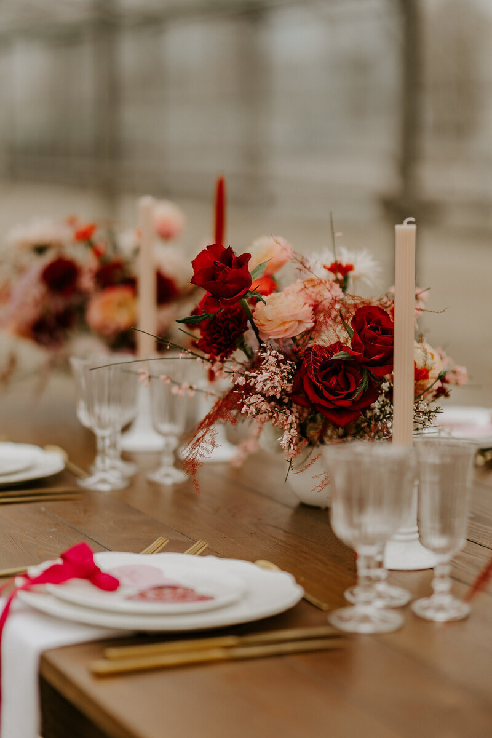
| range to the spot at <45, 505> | 1.8 m. |
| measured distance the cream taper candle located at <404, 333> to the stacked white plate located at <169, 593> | 0.4 m. |
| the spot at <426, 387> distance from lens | 1.7 m. |
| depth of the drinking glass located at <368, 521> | 1.3 m. |
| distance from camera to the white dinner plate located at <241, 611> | 1.3 m. |
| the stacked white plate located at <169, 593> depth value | 1.4 m. |
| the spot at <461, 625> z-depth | 1.4 m. |
